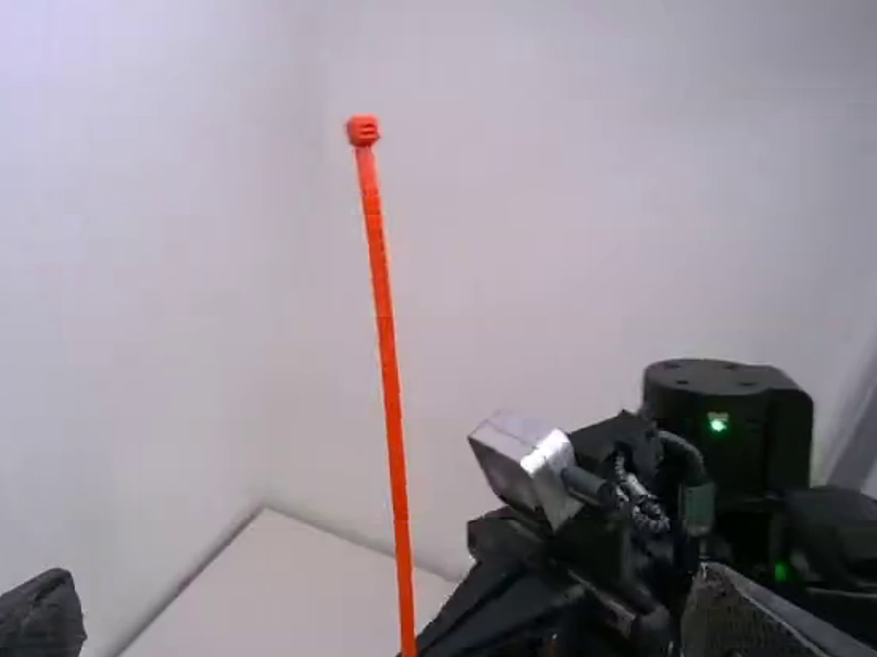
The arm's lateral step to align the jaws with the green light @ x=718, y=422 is 6 inches to the right.
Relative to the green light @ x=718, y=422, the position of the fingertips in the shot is lower.
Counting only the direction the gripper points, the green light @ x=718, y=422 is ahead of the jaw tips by 6 inches.
